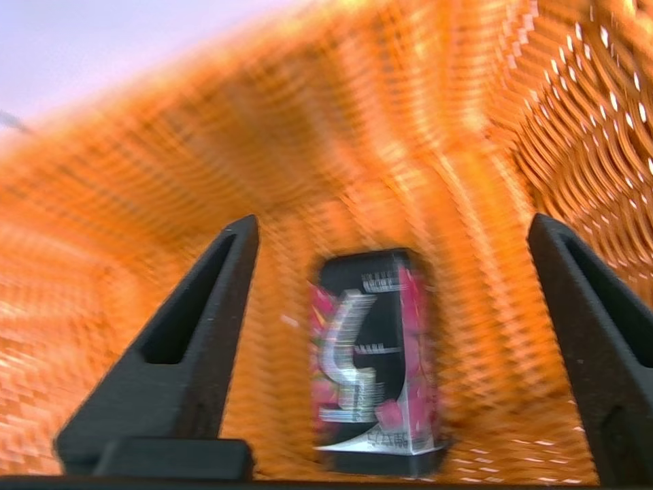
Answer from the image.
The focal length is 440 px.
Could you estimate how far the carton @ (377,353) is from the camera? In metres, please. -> Maybe 0.16 m.
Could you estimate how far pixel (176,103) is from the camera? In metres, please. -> Maybe 0.16 m.
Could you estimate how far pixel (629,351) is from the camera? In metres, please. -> Maybe 0.08 m.
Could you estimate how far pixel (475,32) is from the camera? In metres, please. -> Maybe 0.16 m.
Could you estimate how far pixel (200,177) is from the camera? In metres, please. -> Maybe 0.20 m.
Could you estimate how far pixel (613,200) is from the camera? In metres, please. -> Maybe 0.15 m.
